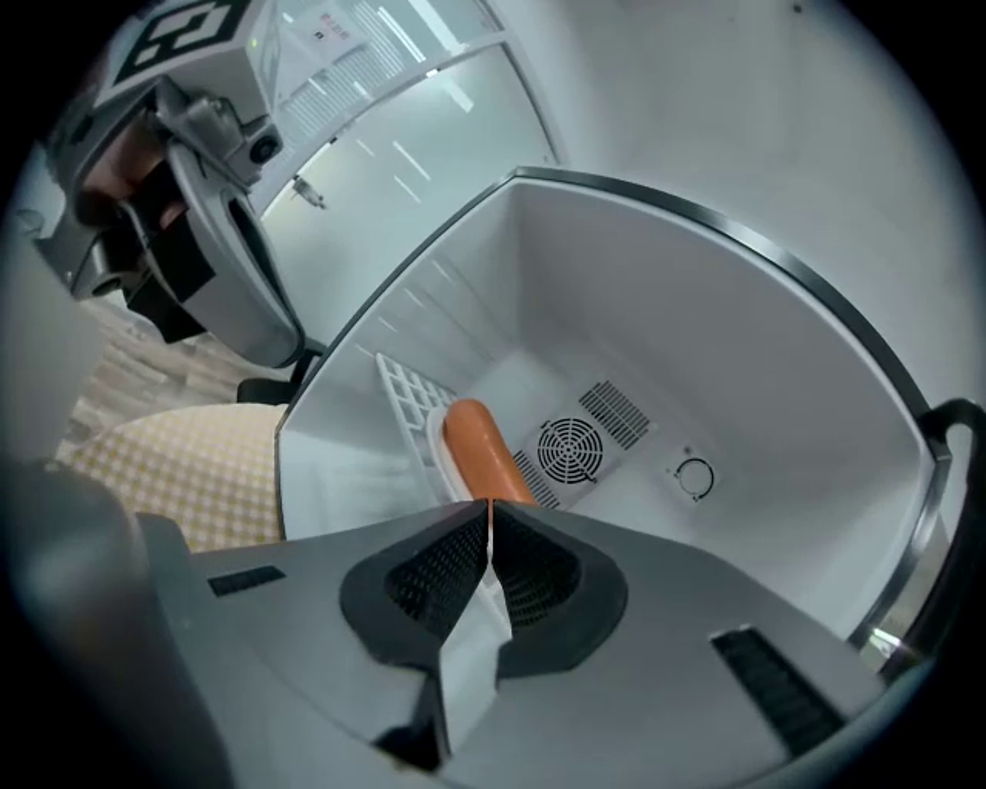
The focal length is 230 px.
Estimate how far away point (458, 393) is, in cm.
36.5
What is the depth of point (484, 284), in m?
0.256
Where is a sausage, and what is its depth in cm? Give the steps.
Pixel: (478, 447)
Edge pixels: (459, 471), (505, 447)
Size in pixels = √((505 - 459)² + (471 - 447)²) = 52 px
Real size ≈ 4.3 cm
Distance from the camera = focal length × real size / size in pixels = 230 × 4.3 / 52 = 19.0 cm
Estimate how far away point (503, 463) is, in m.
0.180
